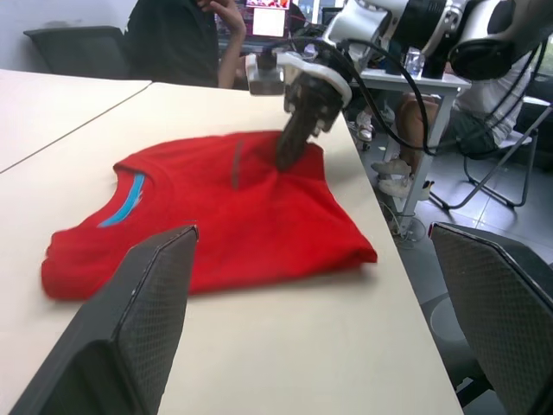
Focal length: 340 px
Query: Guess how far point <340, 74> is from the lens.
Result: 32.8 cm
Query: depth from camera for point <338, 76>
Result: 32.3 cm
Query: How far into the scene is point <75, 141>, counting from the camera?
Result: 42.4 cm
Query: So how far away from us is point <463, 294> in this picture?
Result: 8.4 cm
Query: Please give distance of point <340, 74> from point <338, 76>.
Result: 0.7 cm
